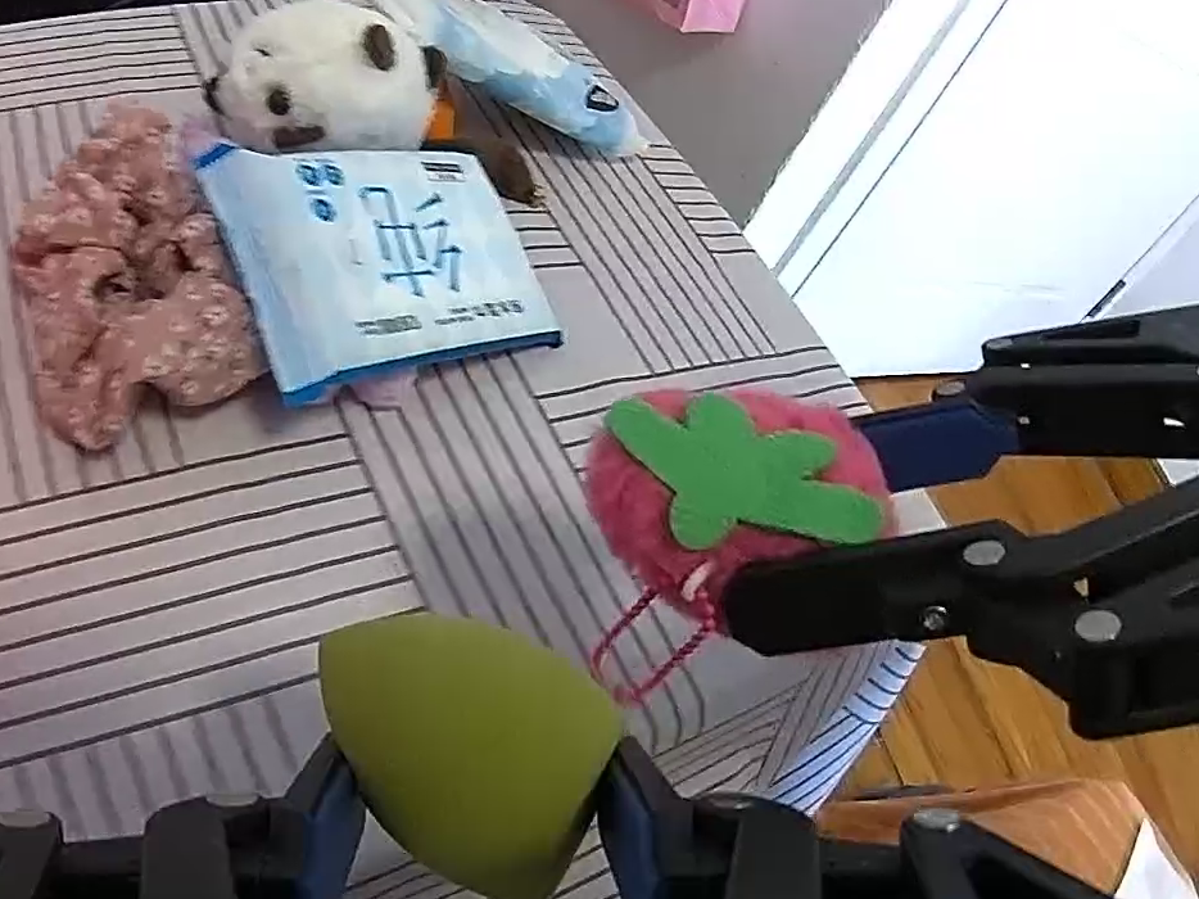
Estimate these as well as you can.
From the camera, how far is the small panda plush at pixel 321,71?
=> The camera is separated from the small panda plush at pixel 321,71 by 29.7 cm.
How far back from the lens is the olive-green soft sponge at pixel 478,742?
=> Measured from the camera, the olive-green soft sponge at pixel 478,742 is 13.3 cm away.
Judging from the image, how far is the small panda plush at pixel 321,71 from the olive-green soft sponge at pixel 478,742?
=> The segment joining the small panda plush at pixel 321,71 and the olive-green soft sponge at pixel 478,742 has a length of 25.5 cm.
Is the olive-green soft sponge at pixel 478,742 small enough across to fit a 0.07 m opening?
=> Yes.
